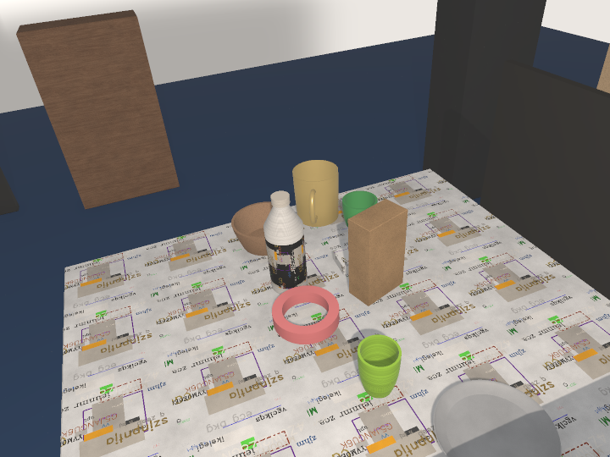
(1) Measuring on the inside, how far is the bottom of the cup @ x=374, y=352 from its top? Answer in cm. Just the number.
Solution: 7
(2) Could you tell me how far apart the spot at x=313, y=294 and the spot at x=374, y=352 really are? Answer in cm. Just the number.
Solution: 17
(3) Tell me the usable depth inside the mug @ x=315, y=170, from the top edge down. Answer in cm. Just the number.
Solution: 11
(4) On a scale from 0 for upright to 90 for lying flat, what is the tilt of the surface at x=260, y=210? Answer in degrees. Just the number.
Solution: 14
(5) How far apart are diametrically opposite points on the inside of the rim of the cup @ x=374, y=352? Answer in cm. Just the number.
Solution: 5
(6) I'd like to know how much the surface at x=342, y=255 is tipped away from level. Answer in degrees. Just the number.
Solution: 1
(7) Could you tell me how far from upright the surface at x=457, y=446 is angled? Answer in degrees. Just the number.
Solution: 89
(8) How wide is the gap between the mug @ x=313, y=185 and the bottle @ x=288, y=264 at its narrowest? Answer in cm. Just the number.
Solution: 11
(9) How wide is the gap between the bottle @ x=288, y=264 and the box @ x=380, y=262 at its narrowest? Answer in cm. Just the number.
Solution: 8
